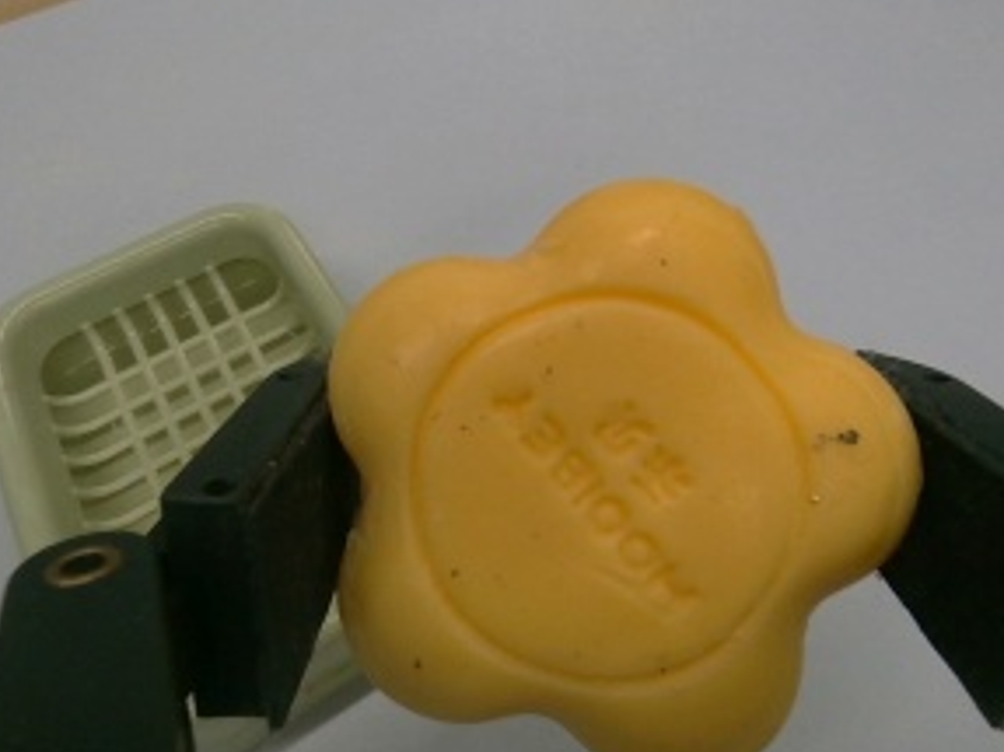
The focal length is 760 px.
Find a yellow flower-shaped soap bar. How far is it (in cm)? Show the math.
Location: (638, 456)
Edge pixels: (354, 319), (808, 610)
Span in pixels = sqrt((808 - 354)**2 + (610 - 319)**2) = 539 px
True span ~ 5.3 cm
Depth = focal length * true span / span in pixels = 760 * 5.3 / 539 = 7.5 cm
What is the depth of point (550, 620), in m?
0.071
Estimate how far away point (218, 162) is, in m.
0.261
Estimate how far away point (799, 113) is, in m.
0.265
